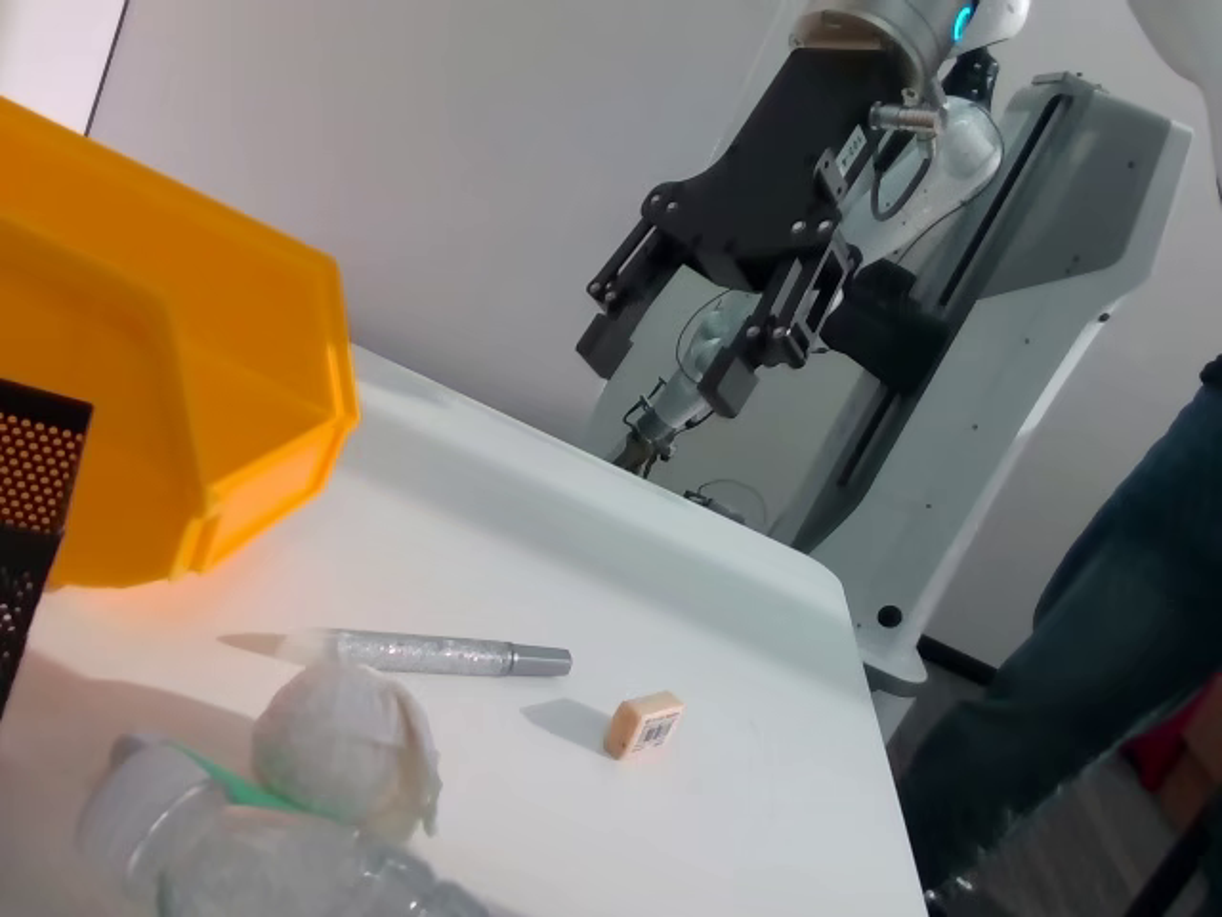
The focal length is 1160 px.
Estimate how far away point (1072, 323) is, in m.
1.89
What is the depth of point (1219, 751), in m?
2.71
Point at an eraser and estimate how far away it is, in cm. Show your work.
Pixel: (646, 723)
Edge pixels: (606, 736), (685, 707)
Size in the image = √((685 − 606)² + (736 − 707)²) = 84 px
True size ≈ 3.6 cm
Distance = focal length × true size ÷ size in the image = 1160 × 3.6 ÷ 84 = 49.7 cm
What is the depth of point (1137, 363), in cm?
251.6
